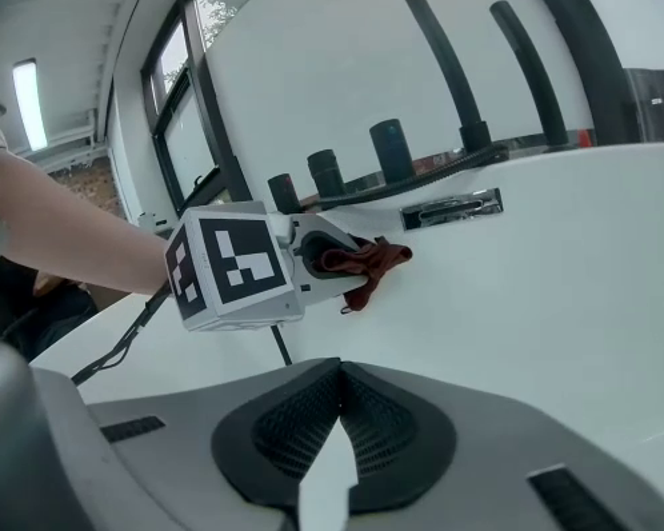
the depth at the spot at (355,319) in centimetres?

28.9 cm

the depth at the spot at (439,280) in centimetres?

21.2 cm

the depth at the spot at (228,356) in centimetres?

56.5 cm

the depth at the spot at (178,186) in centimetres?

144.4 cm

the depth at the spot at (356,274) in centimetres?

24.2 cm

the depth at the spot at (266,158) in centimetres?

90.1 cm

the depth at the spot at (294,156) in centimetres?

82.4 cm

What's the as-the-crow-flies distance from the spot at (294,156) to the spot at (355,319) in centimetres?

80.1 cm

